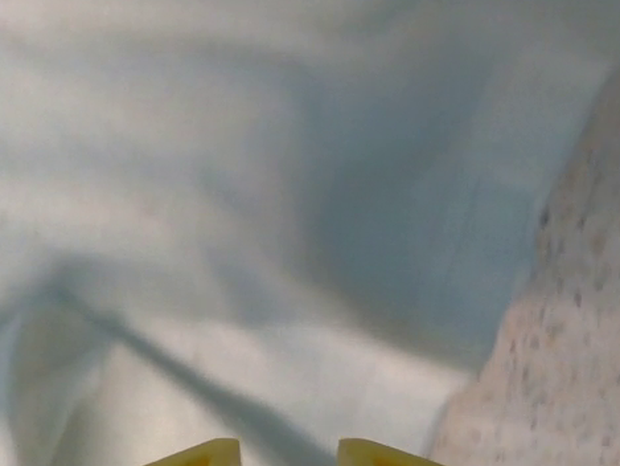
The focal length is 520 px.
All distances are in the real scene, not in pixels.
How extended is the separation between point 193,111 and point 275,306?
0.047 m

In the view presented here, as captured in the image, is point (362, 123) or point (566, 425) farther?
point (566, 425)

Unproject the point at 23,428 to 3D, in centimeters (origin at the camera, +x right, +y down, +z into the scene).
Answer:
(-7.2, 4.9, 12.2)

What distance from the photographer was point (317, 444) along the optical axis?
0.130 m

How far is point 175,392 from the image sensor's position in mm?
123

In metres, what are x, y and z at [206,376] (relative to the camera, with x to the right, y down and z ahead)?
(-0.025, 0.035, 0.123)

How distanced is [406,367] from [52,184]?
3.64 inches

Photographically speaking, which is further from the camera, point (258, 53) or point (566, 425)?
point (566, 425)

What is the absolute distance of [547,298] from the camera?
12.6cm

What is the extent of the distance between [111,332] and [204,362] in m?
0.023

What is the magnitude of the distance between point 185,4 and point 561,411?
13.1cm

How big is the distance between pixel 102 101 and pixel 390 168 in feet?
0.207

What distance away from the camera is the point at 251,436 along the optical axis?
0.128m

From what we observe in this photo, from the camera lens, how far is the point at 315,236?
0.118m

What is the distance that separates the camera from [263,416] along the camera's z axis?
12.7cm

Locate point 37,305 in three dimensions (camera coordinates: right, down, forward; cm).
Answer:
(-6.3, 1.7, 11.6)

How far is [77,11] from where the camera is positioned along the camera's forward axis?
10.4 centimetres

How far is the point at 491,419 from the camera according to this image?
0.433 feet

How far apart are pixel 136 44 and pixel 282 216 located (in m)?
0.046

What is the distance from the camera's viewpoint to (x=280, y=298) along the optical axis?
0.120 metres
